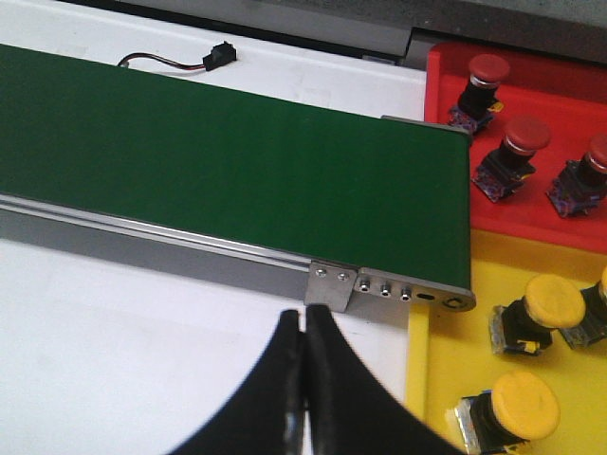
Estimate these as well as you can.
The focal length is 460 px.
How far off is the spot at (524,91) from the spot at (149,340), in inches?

18.7

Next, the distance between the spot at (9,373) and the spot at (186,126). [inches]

8.7

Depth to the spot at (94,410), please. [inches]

12.6

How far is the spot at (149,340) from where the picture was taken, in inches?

13.8

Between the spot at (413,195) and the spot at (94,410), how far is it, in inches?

10.8

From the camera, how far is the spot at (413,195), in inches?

13.9

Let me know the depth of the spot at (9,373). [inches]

13.0

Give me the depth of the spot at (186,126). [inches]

14.9

